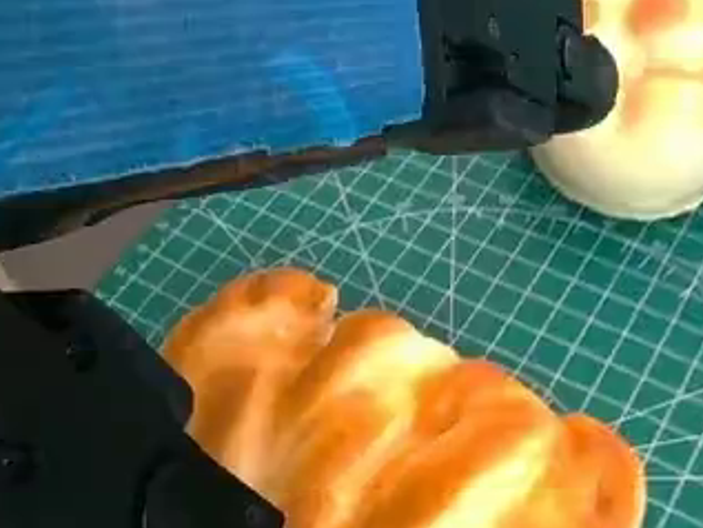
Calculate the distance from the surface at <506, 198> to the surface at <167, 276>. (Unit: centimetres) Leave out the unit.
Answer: 10.7
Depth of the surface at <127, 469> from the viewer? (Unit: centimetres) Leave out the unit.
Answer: 8.9
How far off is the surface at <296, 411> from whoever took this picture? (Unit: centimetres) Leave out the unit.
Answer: 18.4
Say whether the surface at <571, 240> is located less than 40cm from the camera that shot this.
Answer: Yes.
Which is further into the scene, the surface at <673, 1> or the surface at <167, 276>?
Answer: surface at <167, 276>
